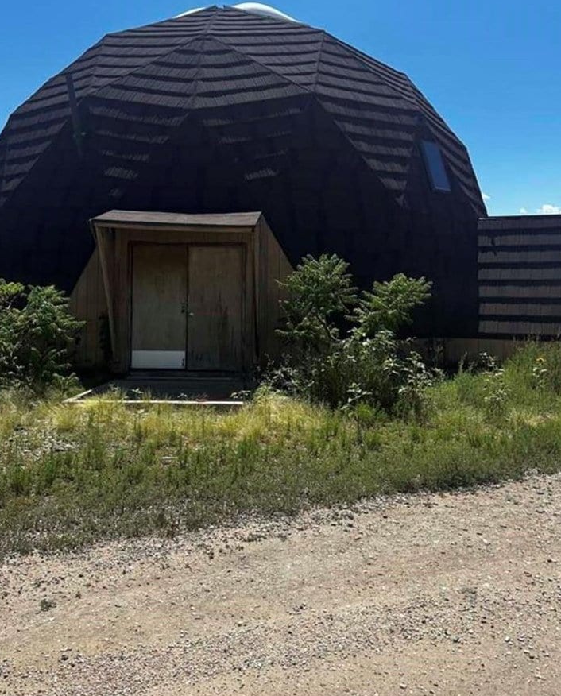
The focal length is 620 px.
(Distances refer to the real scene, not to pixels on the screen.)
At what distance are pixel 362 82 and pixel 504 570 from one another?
13.0 meters

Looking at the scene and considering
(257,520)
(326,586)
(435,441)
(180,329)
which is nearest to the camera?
(326,586)

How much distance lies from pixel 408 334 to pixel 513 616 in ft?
32.2

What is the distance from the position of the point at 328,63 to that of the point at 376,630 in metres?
13.9

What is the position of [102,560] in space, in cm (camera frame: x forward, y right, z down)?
(368, -105, 125)

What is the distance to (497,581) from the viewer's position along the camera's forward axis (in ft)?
12.0

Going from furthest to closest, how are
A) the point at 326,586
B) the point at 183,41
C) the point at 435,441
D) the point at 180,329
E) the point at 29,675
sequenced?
1. the point at 183,41
2. the point at 180,329
3. the point at 435,441
4. the point at 326,586
5. the point at 29,675

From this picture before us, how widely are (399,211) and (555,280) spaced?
11.7 ft

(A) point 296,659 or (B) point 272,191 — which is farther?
(B) point 272,191

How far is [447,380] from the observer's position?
10.8m

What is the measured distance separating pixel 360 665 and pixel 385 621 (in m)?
0.41

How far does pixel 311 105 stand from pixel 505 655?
471 inches

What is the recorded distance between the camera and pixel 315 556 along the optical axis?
3872 millimetres

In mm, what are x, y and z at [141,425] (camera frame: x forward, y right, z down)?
(6780, -1527, 843)

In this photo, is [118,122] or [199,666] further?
[118,122]

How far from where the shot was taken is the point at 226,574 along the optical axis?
358cm

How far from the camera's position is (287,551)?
3927 millimetres

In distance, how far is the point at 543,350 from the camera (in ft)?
35.9

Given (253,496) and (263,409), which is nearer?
(253,496)

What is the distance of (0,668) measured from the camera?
8.67 ft

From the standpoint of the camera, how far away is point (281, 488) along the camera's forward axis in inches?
195

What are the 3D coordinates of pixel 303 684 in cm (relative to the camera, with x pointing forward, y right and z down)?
(262, 9, 137)

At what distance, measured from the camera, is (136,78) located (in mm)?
13580
